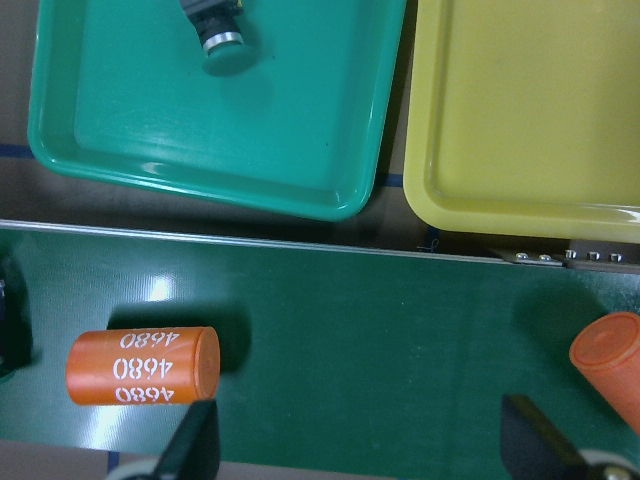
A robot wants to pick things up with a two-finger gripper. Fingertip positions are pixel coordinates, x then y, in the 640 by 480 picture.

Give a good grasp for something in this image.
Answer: [[138, 302], [160, 410]]

